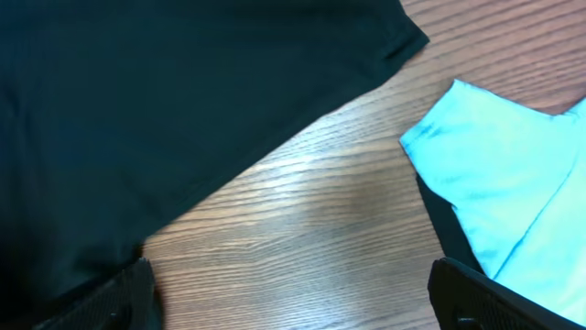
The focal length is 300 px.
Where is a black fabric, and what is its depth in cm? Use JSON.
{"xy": [452, 238], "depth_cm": 26.2}
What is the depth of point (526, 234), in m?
0.239
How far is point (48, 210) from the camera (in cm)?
32.9
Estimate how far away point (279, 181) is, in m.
0.287
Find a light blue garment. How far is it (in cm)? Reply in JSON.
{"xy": [497, 152], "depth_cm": 24.6}
